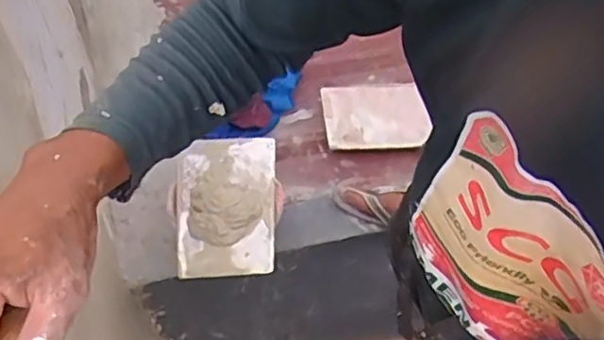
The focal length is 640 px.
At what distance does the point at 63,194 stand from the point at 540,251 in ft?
0.88

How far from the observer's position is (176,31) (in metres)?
0.46

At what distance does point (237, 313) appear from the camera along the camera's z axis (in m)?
1.71

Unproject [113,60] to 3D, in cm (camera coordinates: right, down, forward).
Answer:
(-53.5, -31.0, 183.4)

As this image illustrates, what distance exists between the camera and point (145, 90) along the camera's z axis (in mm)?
434

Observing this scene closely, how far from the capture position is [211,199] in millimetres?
1294

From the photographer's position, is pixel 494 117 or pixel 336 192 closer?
pixel 494 117

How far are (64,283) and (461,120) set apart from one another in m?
0.23

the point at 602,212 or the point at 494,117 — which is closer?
the point at 602,212

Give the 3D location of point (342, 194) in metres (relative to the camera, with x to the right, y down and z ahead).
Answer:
(0.096, 0.058, 1.544)

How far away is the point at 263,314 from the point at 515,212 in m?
1.51

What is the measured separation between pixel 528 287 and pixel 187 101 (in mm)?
253

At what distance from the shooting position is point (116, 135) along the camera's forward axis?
410 millimetres

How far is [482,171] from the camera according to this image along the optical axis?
34.5 centimetres

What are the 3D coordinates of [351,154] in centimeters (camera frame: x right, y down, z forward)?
(12.5, -3.9, 163.1)

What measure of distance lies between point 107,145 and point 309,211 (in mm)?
1183

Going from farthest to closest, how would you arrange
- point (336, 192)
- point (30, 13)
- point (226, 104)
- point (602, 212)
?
point (336, 192) → point (30, 13) → point (226, 104) → point (602, 212)

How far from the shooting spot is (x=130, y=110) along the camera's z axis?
41.8 cm

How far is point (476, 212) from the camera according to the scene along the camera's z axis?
0.36 metres

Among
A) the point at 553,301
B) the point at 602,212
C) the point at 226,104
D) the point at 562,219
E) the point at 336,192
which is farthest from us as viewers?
the point at 336,192

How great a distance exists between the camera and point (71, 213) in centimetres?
36.5

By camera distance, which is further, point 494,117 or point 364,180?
point 364,180

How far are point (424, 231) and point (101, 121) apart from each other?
9.12 inches
